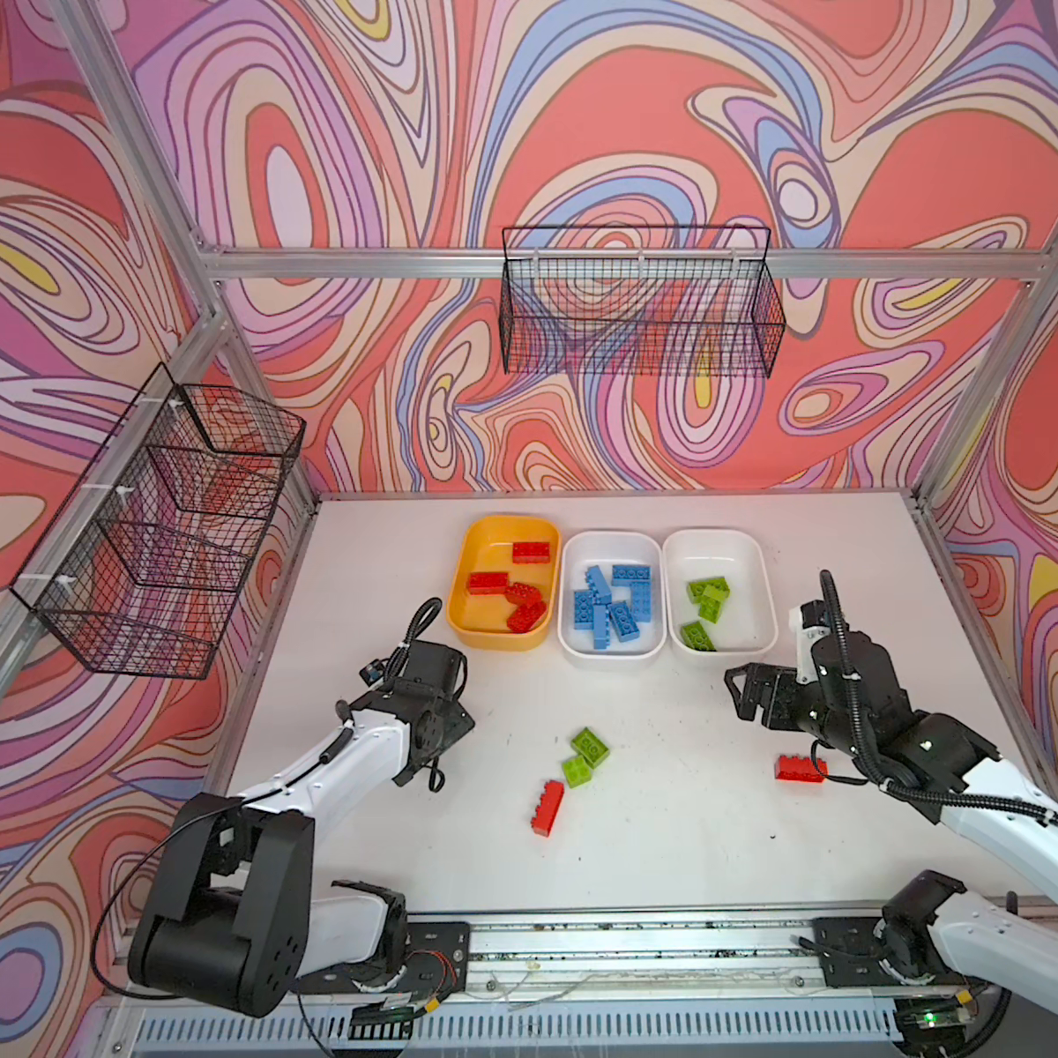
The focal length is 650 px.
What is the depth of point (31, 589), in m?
0.630
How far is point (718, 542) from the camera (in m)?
1.090
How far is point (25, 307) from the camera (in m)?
0.649
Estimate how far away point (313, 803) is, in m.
0.479
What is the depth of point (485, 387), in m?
1.114
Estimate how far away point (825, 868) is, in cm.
81.9
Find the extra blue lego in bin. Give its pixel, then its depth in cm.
(643, 593), 107.8 cm
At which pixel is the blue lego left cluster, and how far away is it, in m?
(583, 603), 1.050 m
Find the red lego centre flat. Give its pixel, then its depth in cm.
(528, 607), 103.5 cm
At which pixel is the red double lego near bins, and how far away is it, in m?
(480, 584), 1.082 m
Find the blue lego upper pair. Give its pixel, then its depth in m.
(599, 584), 1.078 m
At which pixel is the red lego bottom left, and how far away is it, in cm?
(548, 803), 84.2 cm
